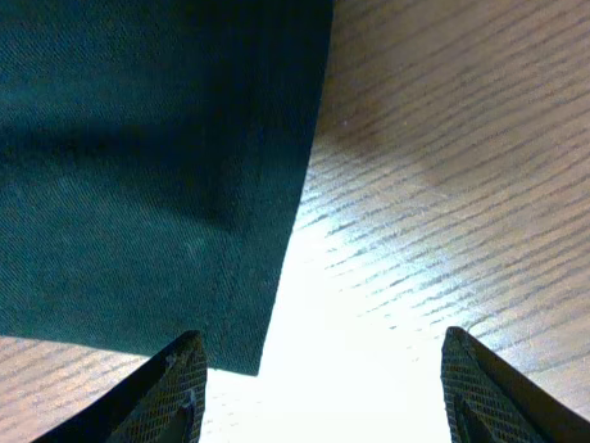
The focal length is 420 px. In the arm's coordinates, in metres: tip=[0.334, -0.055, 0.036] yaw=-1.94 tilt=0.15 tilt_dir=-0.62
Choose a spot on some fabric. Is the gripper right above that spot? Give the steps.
Fabric: at (117, 94)
Where the gripper would land: (315, 271)
Gap right in the image ≈ -0.058 m
Gap up in the image ≈ 0.058 m
Image right, in the arm's axes = (cos(yaw), sin(yaw)) = (cos(-1.94), sin(-1.94)) = (-0.361, -0.933)
Image up, in the arm's axes = (-sin(yaw), cos(yaw)) = (0.933, -0.361)
Move = gap right · image right + gap up · image up = -0.058 · (-0.361, -0.933) + 0.058 · (0.933, -0.361) = (0.075, 0.033) m
New position = tip + move = (0.334, -0.055) + (0.075, 0.033) = (0.409, -0.022) m
Distance to move = √(0.075² + 0.033²) = 0.082 m
Lined up (within 0.02 m)? 0.082 ≥ 0.02, so no
